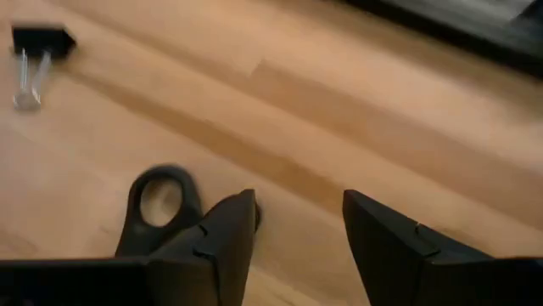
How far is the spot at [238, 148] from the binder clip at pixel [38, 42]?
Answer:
Best guess: 15.1 cm.
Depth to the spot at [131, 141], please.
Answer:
About 16.7 cm.
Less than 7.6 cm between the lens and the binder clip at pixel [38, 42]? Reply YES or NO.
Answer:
NO
